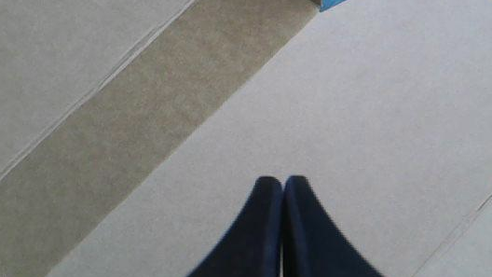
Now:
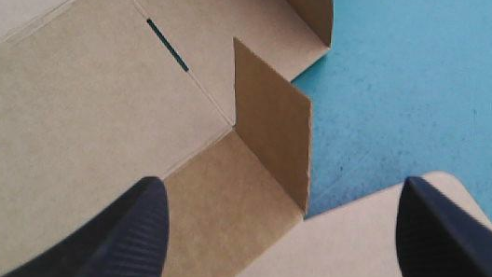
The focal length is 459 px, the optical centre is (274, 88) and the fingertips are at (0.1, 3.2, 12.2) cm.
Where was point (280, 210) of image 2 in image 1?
[298, 9]
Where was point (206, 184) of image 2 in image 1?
[225, 4]
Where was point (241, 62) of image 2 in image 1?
out of view
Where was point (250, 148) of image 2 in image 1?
out of view
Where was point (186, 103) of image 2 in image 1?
out of view
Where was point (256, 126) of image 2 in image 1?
out of view
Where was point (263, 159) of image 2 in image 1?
out of view
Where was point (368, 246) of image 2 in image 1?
[381, 26]
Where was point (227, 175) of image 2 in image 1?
out of view
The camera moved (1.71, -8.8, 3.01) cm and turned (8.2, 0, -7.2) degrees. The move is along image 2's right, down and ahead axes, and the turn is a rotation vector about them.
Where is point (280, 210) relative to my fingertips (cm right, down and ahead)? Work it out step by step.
In image 1: (298, 9)
Lens distortion: small
Without the rotation = (298, 9) rotated by (-8.2, 0, 7.2) degrees = (303, 79)
Disparity in y = 79 - 210 = -131 px
Pixels from centre = 79 - 88 = -9 px
Depth = (focal length × move down - pixels from centre × move ahead) / disparity = (459 × (-8.8) - (-9) × 3.01) / (-131) = (-4039.2 - (-27.09)) / (-131) = -4012.11 / (-131) = 30.6 cm
Right of the camera = (x - centre x) × depth / focal length = (280 - 274) × 30.6 / 459 = 0.4 cm
Down from the camera = (y - centre y) × depth / focal length = (210 - 88) × 30.6 / 459 = 8.1 cm
From the fingertips = (right, down, depth) - fingertips = (0.4, 8.1, 30.6) - (0.1, 3.2, 12.2) = (0.3, 4.9, 18.4) cm
Would the fingertips close on that exact spot? no
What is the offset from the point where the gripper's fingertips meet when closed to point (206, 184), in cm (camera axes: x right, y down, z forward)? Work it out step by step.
In image 1: (225, 4)
Lens distortion: small
Without the rotation = (225, 4) rotated by (-8.2, 0, 7.2) degrees = (232, 65)
Disparity in y = 65 - 184 = -119 px
Pixels from centre = 65 - 88 = -23 px
Depth = (focal length × move down - pixels from centre × move ahead) / disparity = (459 × (-8.8) - (-23) × 3.01) / (-119) = (-4039.2 - (-69.23)) / (-119) = -3969.97 / (-119) = 33.4 cm
Right of the camera = (x - centre x) × depth / focal length = (206 - 274) × 33.4 / 459 = -4.9 cm
Down from the camera = (y - centre y) × depth / focal length = (184 - 88) × 33.4 / 459 = 7.0 cm
From the fingertips = (right, down, depth) - fingertips = (-4.9, 7.0, 33.4) - (0.1, 3.2, 12.2) = (-5.0, 3.8, 21.2) cm
Would the fingertips close on that exact spot? no
